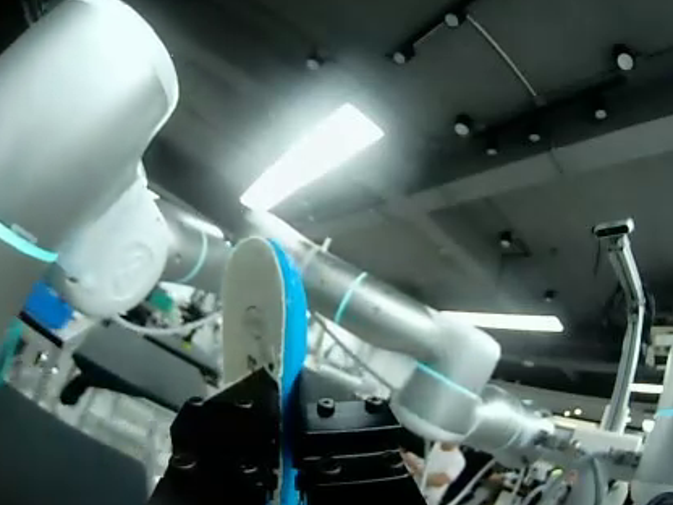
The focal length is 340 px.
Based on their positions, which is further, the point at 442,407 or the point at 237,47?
the point at 237,47

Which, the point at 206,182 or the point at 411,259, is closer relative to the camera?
the point at 411,259

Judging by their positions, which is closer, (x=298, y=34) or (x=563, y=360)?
(x=298, y=34)

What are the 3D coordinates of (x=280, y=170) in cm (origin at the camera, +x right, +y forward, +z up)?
(-41.8, 254.2, 62.6)

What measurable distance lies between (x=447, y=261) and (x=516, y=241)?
839 mm

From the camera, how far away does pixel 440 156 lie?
2.36 metres

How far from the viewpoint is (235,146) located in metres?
3.21

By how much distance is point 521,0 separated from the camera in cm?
113.1

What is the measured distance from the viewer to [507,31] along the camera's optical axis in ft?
4.37

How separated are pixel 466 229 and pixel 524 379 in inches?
145.49

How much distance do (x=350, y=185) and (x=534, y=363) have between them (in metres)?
3.81

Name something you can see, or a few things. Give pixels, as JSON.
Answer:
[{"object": "insole", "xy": [287, 384]}]

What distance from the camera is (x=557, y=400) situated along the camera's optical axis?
447.5 cm

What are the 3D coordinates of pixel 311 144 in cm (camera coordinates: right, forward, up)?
(-14.9, 211.3, 68.8)

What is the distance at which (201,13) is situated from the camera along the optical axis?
1.86 m

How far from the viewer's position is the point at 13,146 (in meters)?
0.07

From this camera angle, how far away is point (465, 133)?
2.08 m

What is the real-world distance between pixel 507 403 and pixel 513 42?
5.604 feet
